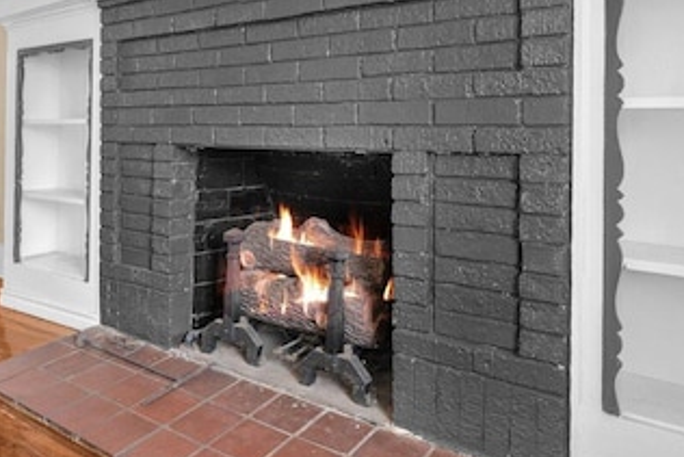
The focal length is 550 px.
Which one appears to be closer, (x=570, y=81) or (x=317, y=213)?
(x=570, y=81)

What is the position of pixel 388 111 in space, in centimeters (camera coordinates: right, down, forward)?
(14, -37, 169)

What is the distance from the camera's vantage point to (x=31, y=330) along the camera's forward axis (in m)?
2.60

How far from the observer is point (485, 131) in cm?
155

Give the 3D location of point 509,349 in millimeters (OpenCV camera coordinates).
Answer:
(449, 320, 1608)

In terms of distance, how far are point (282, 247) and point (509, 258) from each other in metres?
0.89

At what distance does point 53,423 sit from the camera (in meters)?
1.78

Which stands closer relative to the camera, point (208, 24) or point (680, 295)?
point (680, 295)

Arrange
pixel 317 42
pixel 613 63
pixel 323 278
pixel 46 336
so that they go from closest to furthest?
1. pixel 613 63
2. pixel 317 42
3. pixel 323 278
4. pixel 46 336

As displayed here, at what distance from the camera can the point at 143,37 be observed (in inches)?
88.4

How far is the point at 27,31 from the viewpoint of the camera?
266cm

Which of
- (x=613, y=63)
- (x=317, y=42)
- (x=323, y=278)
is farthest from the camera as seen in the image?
(x=323, y=278)

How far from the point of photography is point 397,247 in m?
1.75

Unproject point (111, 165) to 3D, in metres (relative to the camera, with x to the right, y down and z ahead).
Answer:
(-1.08, -0.30, 2.44)

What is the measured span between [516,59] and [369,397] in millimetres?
1176

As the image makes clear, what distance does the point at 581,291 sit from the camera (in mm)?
1526

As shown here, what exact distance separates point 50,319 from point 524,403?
2.26 m

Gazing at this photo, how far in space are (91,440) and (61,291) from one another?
123cm

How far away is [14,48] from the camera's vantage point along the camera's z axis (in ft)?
8.95

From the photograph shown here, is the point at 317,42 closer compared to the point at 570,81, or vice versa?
the point at 570,81

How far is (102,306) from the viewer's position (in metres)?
2.53

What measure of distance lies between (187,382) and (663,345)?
1.55 metres

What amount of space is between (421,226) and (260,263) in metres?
0.79
